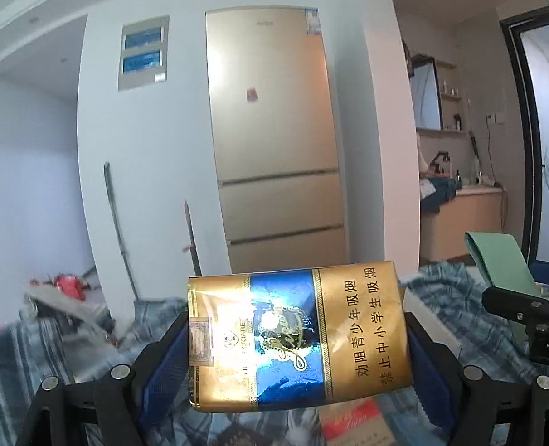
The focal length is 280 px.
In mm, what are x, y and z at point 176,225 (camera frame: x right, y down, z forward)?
(-593, 10, 1615)

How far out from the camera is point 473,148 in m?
1.819

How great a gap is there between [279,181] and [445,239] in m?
1.053

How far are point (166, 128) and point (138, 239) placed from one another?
2.281 ft

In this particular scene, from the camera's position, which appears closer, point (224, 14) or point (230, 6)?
point (224, 14)

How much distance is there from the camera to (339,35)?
1.433m

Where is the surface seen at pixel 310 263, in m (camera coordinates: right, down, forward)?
(0.161, 0.179, 1.228)

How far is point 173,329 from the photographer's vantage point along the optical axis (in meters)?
0.094

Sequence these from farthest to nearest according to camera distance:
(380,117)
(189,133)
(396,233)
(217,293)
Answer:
(189,133), (396,233), (380,117), (217,293)

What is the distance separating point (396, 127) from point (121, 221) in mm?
1672

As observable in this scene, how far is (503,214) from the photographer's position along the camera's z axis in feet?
4.806

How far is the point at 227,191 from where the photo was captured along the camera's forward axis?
113.2cm

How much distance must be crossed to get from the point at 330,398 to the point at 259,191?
42.83 inches

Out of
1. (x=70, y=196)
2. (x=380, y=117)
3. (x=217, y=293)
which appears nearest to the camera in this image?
(x=217, y=293)

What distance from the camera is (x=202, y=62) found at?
1.477 metres

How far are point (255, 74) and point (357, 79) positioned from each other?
63.9 cm

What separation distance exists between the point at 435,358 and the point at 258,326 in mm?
64

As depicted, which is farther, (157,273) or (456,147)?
(456,147)

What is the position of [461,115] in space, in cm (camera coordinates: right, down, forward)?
(149.8, -91.1, 177.4)

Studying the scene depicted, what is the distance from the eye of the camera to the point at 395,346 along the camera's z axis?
8.8cm

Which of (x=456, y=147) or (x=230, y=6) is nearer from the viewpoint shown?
(x=230, y=6)

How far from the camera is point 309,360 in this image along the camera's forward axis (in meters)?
0.090

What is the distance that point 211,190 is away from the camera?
1618 mm
